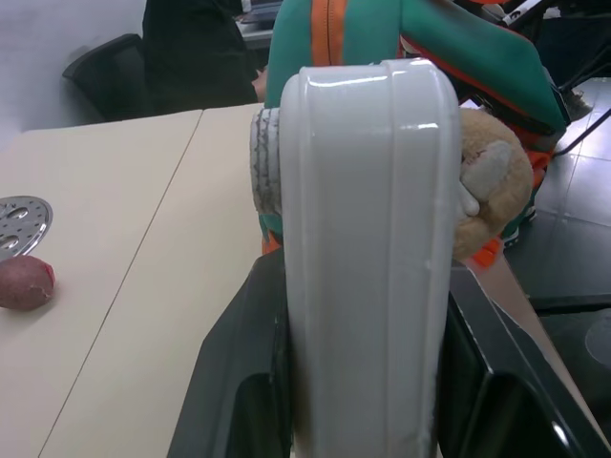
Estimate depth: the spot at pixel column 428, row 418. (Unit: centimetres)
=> I'd estimate 6 cm.
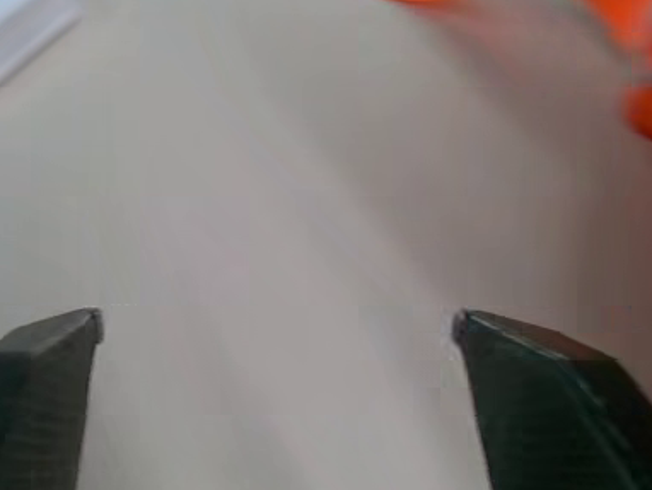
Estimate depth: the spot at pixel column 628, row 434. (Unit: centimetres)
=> I'd estimate 7 cm.
